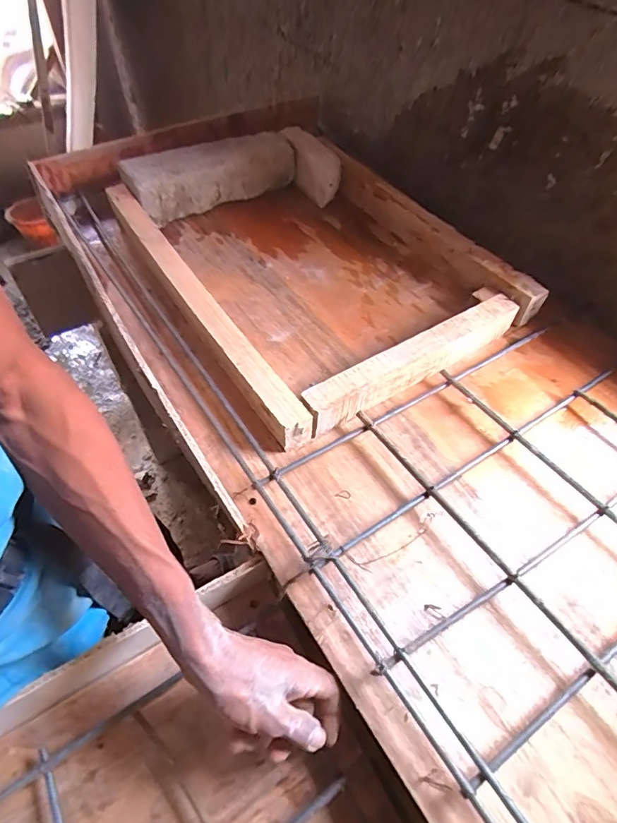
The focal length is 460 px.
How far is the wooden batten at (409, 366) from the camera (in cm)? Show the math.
Opposite edges: (311, 413), (516, 305)
Real span: about 29.3 cm
Span in the image = sqrt((516 - 311)^2 + (413 - 305)^2) = 232 px
Distance = focal length * real span / span in the image = 460 * 29.3 / 232 = 58.1 cm
